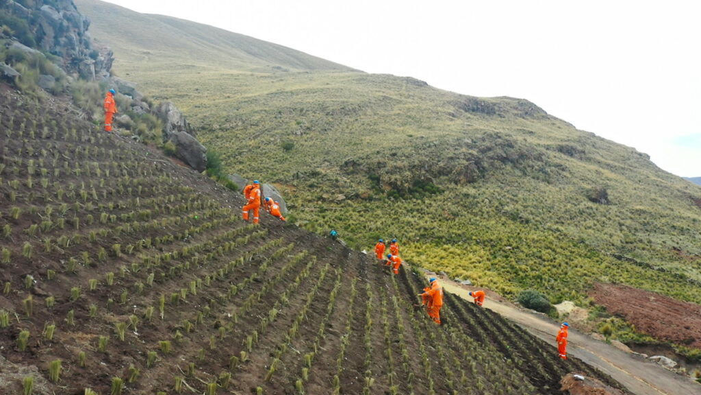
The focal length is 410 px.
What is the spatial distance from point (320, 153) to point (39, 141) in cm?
3700

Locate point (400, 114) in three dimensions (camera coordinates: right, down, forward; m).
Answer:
(8.00, -13.23, 65.00)

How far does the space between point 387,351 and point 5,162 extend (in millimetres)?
11132

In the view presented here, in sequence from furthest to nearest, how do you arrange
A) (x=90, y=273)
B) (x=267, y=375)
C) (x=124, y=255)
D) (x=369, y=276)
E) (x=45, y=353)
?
(x=369, y=276), (x=124, y=255), (x=90, y=273), (x=267, y=375), (x=45, y=353)

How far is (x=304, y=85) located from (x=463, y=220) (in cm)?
5101

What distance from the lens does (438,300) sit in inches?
532

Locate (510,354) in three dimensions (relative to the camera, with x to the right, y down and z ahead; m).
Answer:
(5.33, 5.24, 13.63)

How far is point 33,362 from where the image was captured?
4758mm

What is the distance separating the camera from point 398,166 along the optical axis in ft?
149

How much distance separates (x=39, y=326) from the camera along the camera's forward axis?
17.9 ft

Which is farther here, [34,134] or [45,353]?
[34,134]

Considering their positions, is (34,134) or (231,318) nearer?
(231,318)

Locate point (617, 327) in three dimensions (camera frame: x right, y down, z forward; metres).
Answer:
(14.67, 7.14, 22.48)

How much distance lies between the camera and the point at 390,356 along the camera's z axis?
9.09m

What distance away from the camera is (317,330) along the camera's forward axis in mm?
9188

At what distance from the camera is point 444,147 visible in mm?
50938

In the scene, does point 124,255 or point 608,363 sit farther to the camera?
point 608,363

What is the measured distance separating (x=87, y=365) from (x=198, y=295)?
3.45m

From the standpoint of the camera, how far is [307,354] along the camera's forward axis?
762 centimetres

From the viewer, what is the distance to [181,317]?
24.1 feet

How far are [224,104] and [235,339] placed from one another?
197 ft

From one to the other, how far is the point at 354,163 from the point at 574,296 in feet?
87.2

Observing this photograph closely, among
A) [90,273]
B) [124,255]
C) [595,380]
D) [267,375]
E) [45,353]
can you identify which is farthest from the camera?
[595,380]
